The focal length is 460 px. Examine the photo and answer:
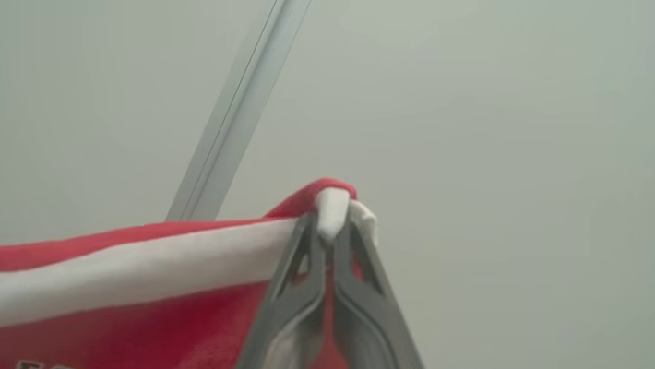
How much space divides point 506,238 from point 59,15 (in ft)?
2.183

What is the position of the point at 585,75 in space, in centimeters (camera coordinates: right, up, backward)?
(30.1, 12.8, -53.3)

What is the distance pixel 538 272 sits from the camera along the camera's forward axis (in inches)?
20.02

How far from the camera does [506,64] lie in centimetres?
54.6

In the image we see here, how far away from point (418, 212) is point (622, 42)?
0.312 metres

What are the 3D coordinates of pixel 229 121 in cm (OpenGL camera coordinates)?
(-12.7, 8.1, -58.5)

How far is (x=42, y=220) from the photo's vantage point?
0.586m

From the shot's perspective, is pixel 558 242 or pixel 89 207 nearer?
pixel 558 242

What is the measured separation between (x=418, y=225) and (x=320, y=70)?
0.226m

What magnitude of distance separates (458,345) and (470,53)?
1.117ft

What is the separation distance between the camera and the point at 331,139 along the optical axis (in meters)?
0.557

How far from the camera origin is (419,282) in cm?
52.0

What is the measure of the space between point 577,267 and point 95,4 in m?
0.706

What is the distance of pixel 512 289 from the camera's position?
50.8 centimetres

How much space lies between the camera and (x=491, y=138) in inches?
21.10

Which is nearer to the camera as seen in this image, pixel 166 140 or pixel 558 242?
pixel 558 242

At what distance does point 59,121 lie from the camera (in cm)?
60.6

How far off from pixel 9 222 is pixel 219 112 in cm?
31.3

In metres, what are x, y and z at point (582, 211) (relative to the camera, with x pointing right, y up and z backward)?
(0.285, -0.031, -0.512)

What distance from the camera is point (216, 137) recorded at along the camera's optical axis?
1.918 feet
